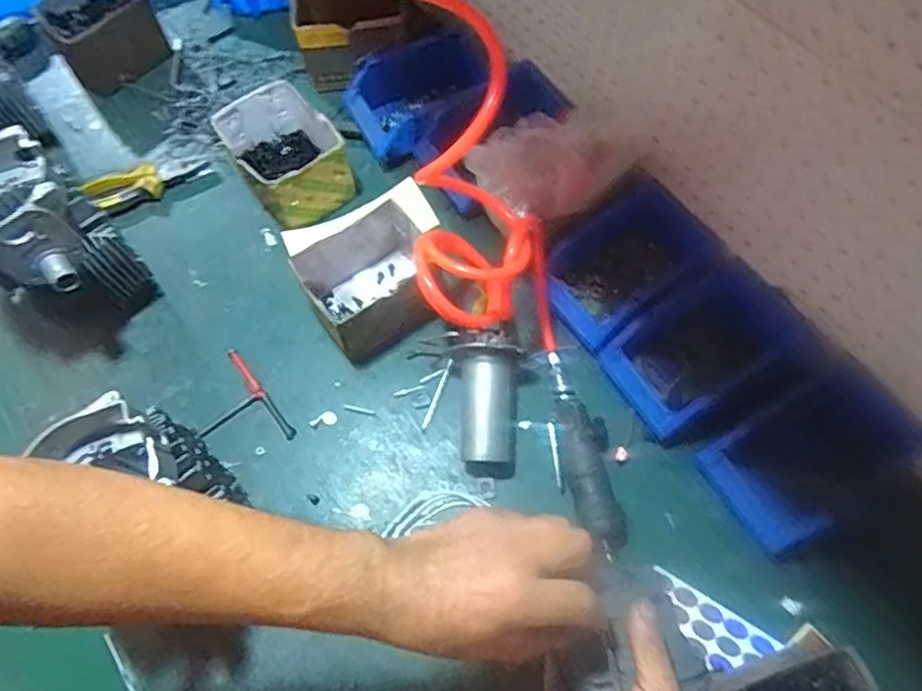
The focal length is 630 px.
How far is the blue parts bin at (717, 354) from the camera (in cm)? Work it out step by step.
Edge pixels: (633, 410), (786, 300)
Physical span: about 20.2 cm
Span in the image = sqrt((786 - 633)^2 + (410 - 300)^2) = 188 px
Distance from the camera = focal length * physical span / span in the image = 630 * 20.2 / 188 = 67.7 cm
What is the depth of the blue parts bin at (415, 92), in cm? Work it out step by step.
Edge pixels: (369, 148), (477, 41)
Physical span: about 19.9 cm
Span in the image = sqrt((477 - 369)^2 + (148 - 41)^2) = 152 px
Distance from the camera = focal length * physical span / span in the image = 630 * 19.9 / 152 = 82.5 cm
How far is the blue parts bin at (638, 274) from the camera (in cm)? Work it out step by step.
Edge pixels: (555, 316), (690, 211)
Physical span: about 19.3 cm
Span in the image = sqrt((690 - 555)^2 + (316 - 211)^2) = 171 px
Distance from the camera = focal length * physical span / span in the image = 630 * 19.3 / 171 = 71.1 cm
